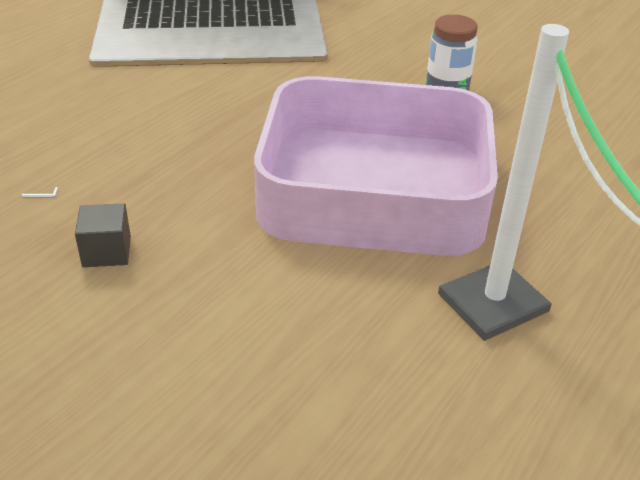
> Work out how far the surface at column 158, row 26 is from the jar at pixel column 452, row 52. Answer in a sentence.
My estimate is 46.1 centimetres.
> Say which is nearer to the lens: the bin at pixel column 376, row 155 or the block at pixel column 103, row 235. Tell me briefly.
Going with the block.
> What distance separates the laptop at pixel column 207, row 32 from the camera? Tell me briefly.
Close to 123.5 centimetres.
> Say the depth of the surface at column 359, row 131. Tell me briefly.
Maybe 104.9 centimetres.
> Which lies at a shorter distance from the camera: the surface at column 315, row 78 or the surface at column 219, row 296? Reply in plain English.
The surface at column 219, row 296, by the look of it.
